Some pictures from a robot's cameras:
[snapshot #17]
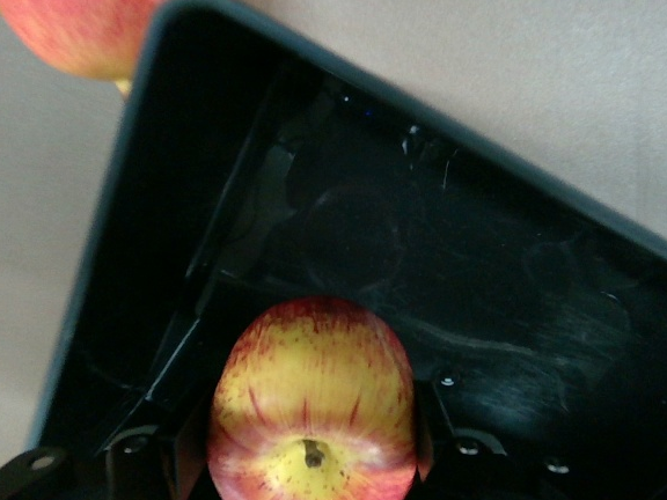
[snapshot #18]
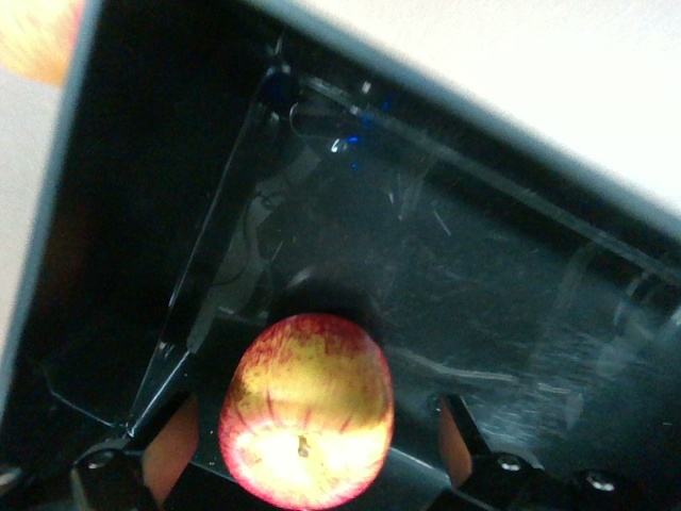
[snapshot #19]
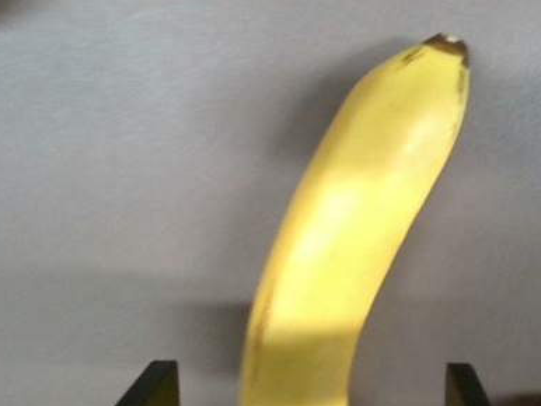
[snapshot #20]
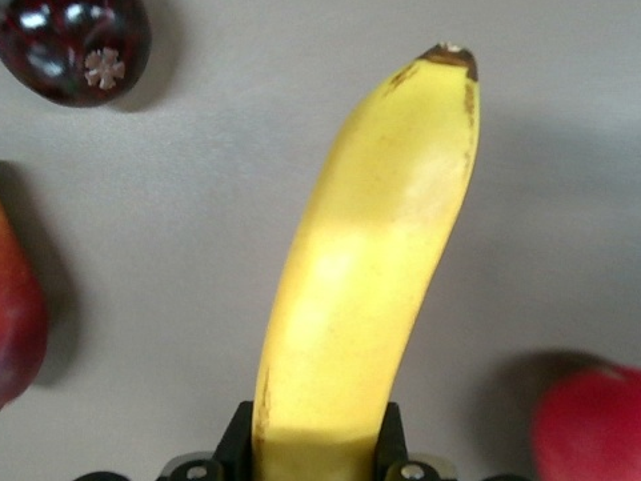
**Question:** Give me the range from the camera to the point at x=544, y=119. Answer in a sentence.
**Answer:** In camera coordinates, the point at x=544, y=119 has a depth of 9.4 in.

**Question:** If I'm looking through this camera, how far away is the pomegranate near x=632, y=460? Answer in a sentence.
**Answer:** From the viewpoint of this photo, the pomegranate near x=632, y=460 is 7.6 in away.

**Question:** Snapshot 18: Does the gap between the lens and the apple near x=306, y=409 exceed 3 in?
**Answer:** yes

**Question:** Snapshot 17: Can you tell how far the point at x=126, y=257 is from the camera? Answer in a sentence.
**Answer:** The point at x=126, y=257 lies at roughly 5.9 in from the camera.

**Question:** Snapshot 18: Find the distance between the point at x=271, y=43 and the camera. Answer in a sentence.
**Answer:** The z-distance from the camera to the point at x=271, y=43 is 6.5 in.

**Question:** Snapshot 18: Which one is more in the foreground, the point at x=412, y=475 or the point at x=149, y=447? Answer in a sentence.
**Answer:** Comparing how far the point at x=412, y=475 and the point at x=149, y=447 are from the camera, the nearer is the point at x=149, y=447.

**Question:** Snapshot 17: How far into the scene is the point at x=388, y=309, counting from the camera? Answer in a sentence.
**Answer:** The depth of the point at x=388, y=309 is 9.3 in.

